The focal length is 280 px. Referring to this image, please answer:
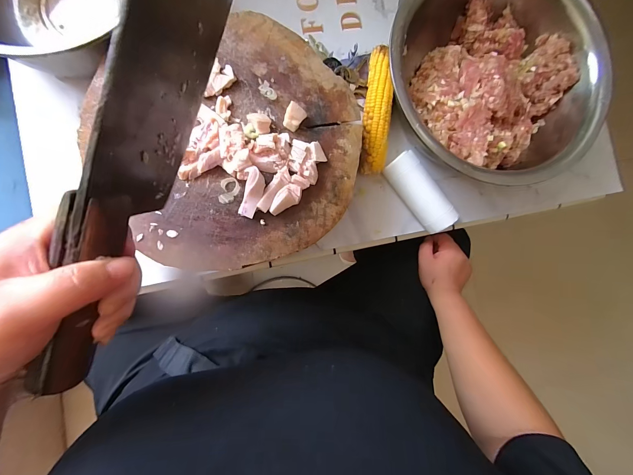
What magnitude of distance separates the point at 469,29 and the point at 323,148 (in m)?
0.304

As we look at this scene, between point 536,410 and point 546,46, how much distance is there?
1.619ft

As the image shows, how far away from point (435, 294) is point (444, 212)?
12.8cm

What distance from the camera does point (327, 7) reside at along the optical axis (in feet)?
1.442

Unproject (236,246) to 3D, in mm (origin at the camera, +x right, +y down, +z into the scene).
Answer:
(-90, 10, 318)

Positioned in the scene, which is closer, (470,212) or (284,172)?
(284,172)

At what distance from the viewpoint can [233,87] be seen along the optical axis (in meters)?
0.328

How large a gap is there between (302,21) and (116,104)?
40.7cm

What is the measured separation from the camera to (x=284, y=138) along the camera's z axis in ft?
1.047

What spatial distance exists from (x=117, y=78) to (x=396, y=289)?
17.52 inches

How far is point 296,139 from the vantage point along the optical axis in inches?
12.97

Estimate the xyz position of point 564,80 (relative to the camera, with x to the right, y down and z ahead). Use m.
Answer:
(0.357, -0.225, 0.403)

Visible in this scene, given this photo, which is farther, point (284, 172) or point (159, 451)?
point (284, 172)

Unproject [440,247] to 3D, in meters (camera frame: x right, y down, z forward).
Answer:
(0.204, 0.017, 0.460)

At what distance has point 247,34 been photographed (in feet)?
1.093

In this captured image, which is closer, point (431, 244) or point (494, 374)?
point (494, 374)

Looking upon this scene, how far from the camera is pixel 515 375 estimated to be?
0.349 m

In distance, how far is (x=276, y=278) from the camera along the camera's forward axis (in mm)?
975

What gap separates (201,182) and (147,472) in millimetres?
254

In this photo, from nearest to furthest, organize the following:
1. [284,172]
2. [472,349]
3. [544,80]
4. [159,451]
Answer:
[159,451], [284,172], [472,349], [544,80]

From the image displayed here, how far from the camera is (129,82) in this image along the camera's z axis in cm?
14.0

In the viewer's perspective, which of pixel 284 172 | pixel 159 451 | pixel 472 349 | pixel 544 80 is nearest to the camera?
pixel 159 451

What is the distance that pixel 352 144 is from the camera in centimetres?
34.2
